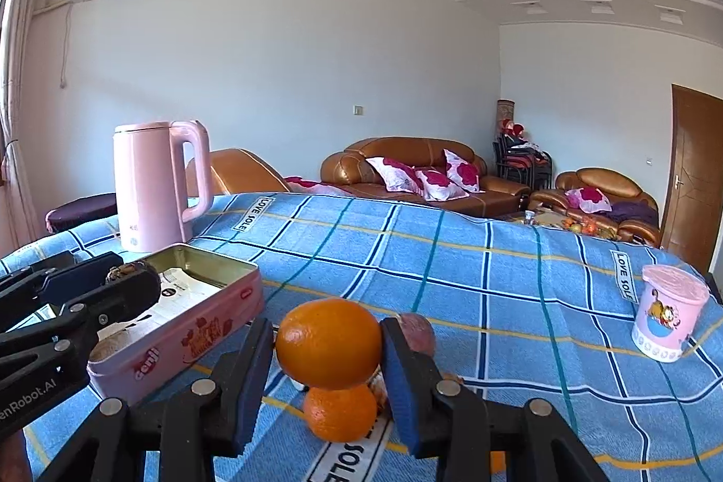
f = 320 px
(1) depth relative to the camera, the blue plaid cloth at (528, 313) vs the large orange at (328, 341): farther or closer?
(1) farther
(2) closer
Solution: (1) farther
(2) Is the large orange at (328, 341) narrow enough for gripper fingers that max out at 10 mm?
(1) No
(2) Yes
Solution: (1) No
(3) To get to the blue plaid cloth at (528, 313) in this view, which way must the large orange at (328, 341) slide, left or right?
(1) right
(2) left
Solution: (1) right
